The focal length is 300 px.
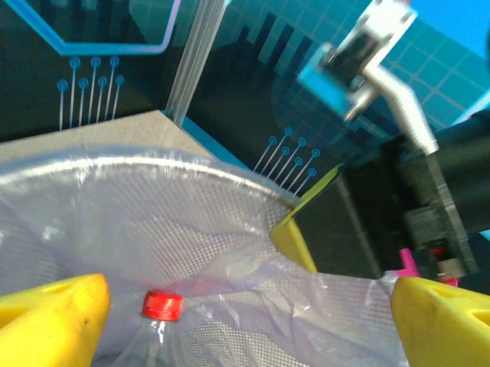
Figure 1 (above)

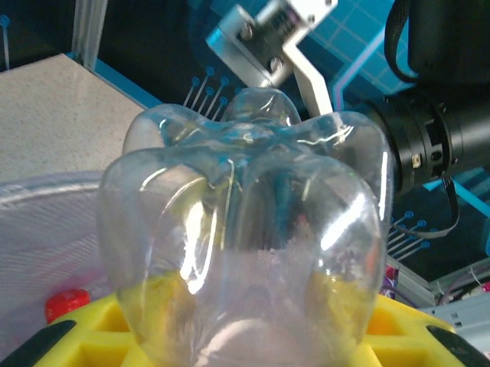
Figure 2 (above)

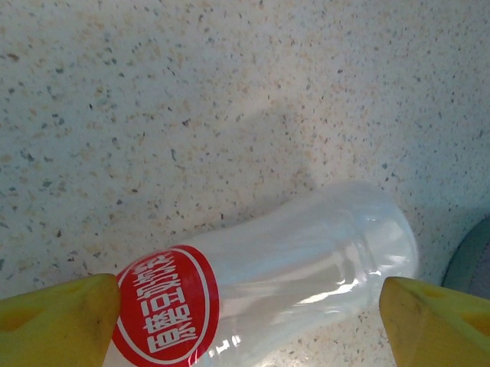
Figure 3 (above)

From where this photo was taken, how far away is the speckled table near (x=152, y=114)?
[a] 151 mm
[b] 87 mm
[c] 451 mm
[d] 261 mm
a
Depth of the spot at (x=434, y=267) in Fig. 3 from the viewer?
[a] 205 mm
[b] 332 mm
a
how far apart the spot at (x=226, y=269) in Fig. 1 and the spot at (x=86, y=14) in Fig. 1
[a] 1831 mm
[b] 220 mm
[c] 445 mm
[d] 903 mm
c
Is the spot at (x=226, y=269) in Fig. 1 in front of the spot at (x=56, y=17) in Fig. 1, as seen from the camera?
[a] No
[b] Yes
b
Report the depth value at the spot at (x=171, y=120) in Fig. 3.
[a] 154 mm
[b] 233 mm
a
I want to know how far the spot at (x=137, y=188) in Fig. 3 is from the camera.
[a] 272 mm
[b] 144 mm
b
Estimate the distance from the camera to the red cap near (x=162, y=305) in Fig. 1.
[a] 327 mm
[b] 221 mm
b
